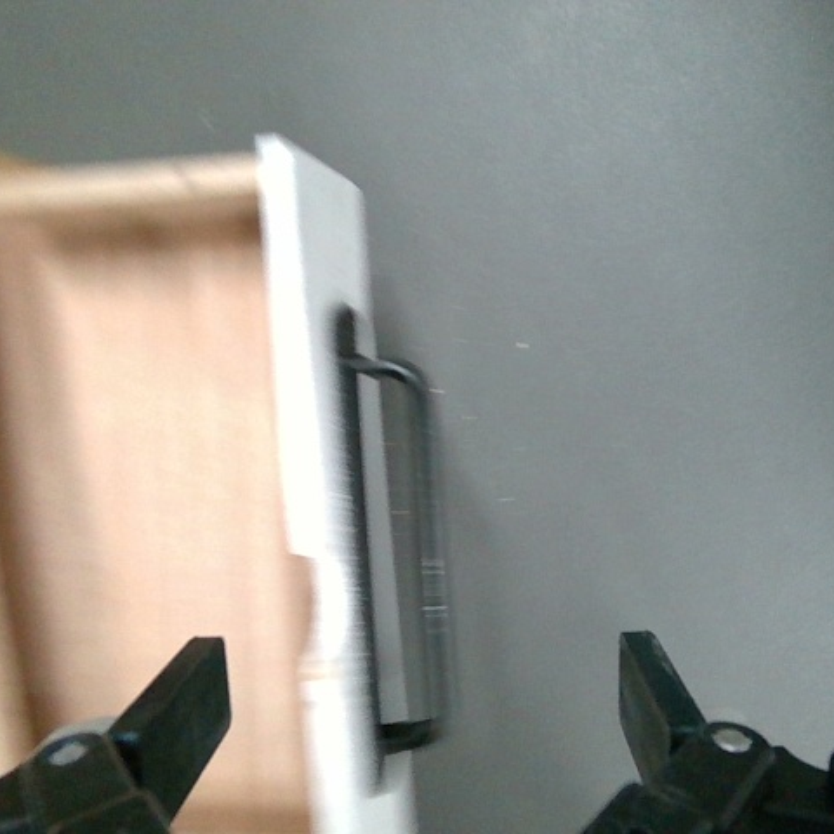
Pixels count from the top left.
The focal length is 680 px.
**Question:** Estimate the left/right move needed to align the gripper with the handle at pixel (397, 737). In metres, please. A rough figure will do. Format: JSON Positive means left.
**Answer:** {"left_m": 0.02}

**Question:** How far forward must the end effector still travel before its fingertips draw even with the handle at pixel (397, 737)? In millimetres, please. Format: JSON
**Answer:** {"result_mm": 127}

